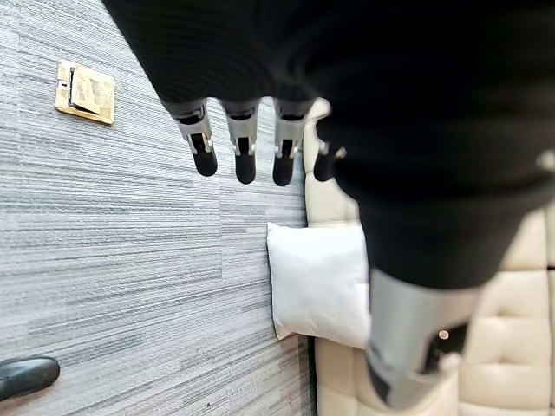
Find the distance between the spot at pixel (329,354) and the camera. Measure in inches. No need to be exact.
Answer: approx. 40 in
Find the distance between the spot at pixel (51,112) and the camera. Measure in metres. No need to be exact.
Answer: approx. 0.55 m
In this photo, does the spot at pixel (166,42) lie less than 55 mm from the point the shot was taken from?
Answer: no
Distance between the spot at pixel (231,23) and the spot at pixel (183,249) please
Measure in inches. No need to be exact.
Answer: approx. 29 in
